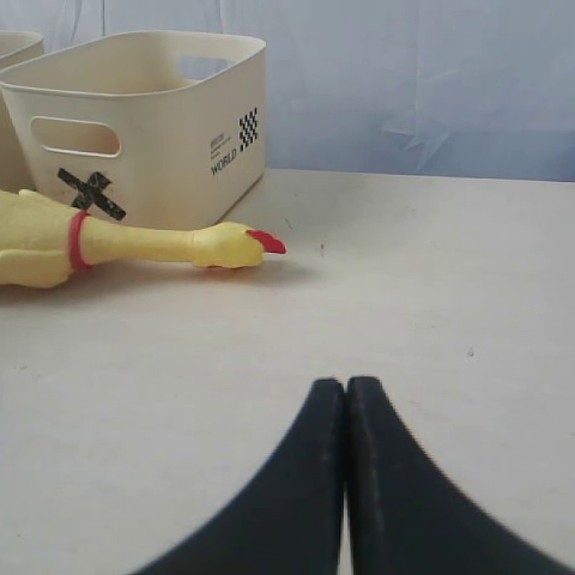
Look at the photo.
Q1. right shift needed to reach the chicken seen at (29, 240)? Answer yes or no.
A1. No

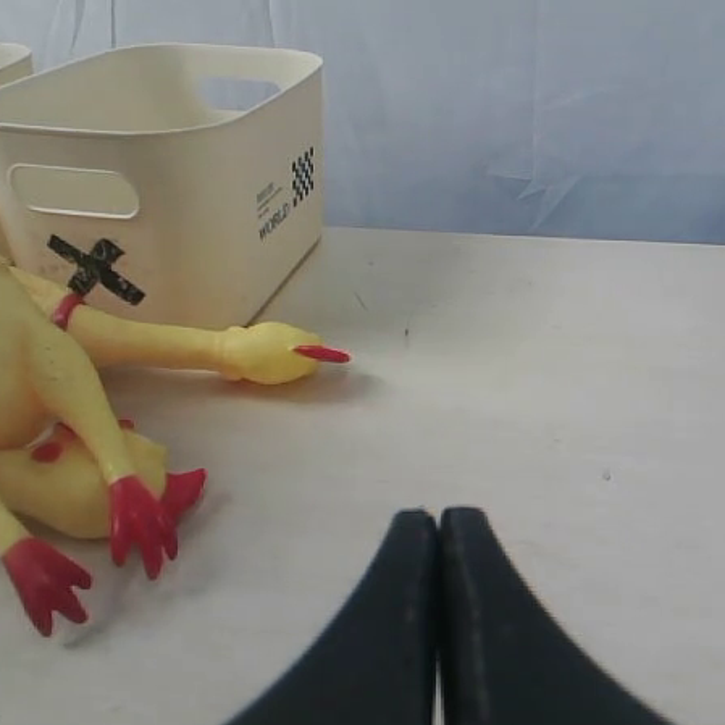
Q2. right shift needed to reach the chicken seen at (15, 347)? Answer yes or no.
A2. No

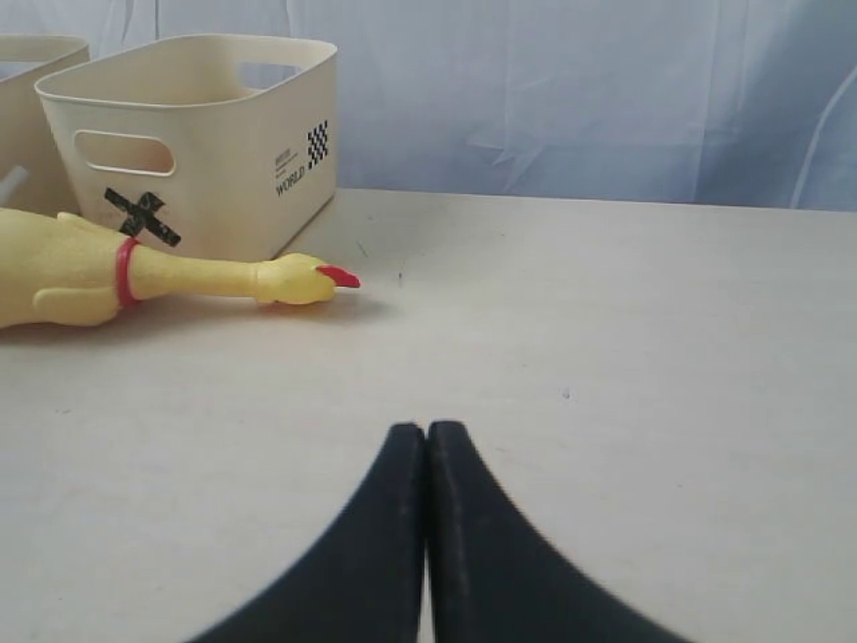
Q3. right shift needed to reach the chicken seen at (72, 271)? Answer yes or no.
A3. No

